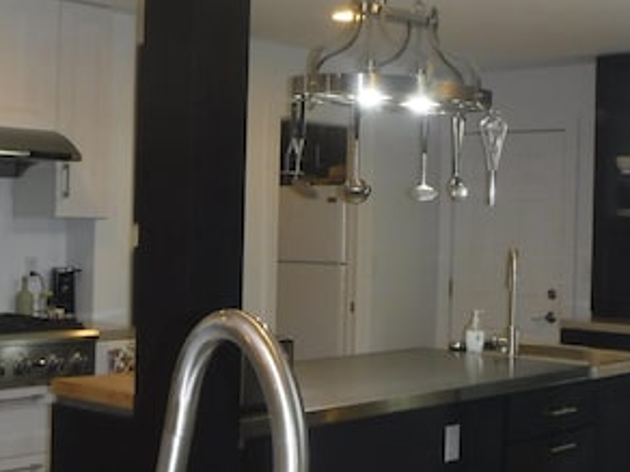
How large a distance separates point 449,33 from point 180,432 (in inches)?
178

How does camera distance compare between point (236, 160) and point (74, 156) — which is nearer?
point (236, 160)

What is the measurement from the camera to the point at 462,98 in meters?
3.00

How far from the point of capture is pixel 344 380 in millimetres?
3133

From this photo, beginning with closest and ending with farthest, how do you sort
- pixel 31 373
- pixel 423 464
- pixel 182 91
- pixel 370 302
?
pixel 182 91 → pixel 423 464 → pixel 31 373 → pixel 370 302

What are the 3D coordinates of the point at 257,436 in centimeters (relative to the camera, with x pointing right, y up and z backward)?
(-14, -48, -257)

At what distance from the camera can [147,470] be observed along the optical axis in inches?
99.9

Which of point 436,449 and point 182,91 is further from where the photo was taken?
point 436,449

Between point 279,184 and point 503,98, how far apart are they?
1621 mm

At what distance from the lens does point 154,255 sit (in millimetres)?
2513

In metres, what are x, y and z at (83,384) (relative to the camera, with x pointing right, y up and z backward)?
(-0.60, -0.38, -2.78)

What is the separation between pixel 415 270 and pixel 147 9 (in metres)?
4.12

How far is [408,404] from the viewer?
2.93 metres

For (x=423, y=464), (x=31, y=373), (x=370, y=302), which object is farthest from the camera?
(x=370, y=302)

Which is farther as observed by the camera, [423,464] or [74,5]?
[74,5]

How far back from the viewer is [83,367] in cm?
439

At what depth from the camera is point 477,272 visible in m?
6.50

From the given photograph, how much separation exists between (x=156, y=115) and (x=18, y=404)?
2111mm

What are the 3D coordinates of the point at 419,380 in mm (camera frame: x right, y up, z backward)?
(307, -425, -3193)

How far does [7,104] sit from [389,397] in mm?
2309

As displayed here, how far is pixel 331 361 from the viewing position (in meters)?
3.57

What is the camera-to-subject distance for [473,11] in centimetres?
471

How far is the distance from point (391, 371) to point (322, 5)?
1.95m
